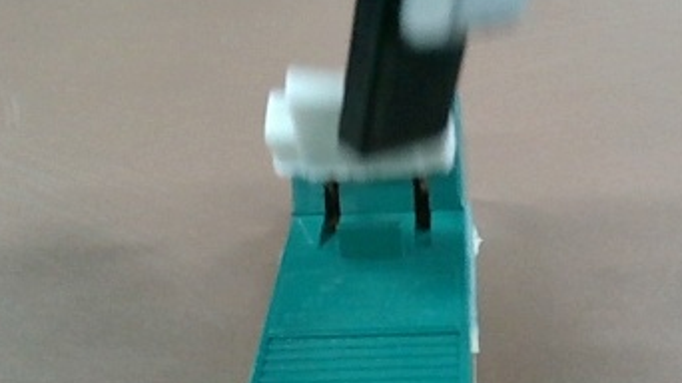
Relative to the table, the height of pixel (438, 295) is 1.2 in.
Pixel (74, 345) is 0.0 in above the table.
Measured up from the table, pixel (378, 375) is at 1.2 in.
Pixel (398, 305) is 1.2 in above the table.
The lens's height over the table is 5.5 in.
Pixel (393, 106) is 2.7 in above the table.
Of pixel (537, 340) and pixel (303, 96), pixel (303, 96) is higher.
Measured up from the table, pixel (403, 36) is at 3.3 in.
